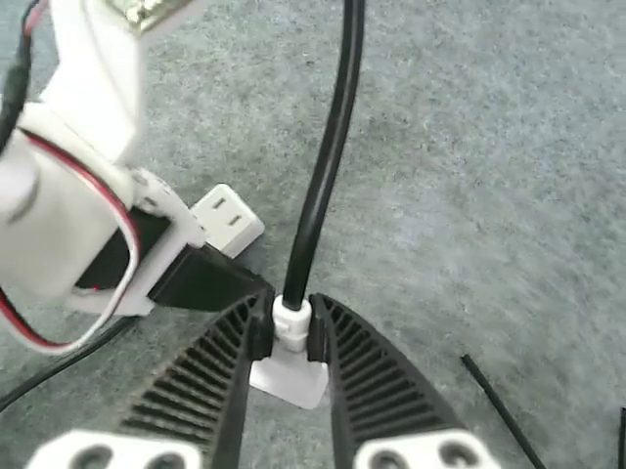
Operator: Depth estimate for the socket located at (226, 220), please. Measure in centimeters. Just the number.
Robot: 23.6
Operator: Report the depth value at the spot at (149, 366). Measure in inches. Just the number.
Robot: 8.8
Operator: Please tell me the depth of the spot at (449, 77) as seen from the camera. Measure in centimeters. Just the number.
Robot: 29.2
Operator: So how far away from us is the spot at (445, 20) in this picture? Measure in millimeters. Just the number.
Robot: 306
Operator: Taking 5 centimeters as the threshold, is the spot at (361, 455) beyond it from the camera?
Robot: Yes.
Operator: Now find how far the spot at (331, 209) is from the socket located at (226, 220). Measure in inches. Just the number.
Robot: 2.5
